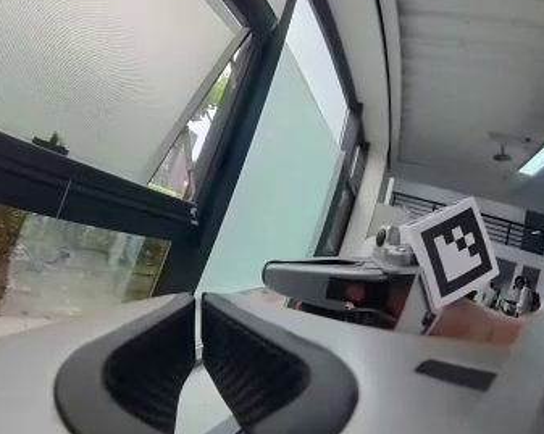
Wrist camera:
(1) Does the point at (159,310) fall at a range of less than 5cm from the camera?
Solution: no
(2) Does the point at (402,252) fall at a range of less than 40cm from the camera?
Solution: yes
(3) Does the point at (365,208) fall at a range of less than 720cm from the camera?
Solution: yes
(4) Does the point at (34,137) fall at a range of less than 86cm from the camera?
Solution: yes
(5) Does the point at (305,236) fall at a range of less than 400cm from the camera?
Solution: yes
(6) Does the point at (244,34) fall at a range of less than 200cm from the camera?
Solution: yes
